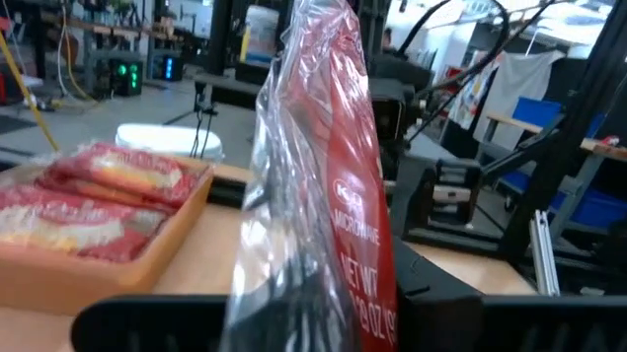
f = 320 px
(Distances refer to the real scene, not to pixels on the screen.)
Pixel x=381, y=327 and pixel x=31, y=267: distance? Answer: About 30.4 cm apart.
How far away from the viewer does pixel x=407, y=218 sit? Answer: Pixel x=407, y=218 sits about 25.8 cm away.
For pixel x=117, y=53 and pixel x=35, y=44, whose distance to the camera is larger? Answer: That's pixel x=117, y=53.
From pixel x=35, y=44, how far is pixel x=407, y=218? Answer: Somewhere around 474.5 cm.
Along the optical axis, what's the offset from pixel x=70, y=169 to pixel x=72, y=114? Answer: Roughly 286.1 cm farther from the camera.
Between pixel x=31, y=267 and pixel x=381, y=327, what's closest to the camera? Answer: It's pixel x=381, y=327.
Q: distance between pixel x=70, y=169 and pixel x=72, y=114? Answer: About 363.3 cm.
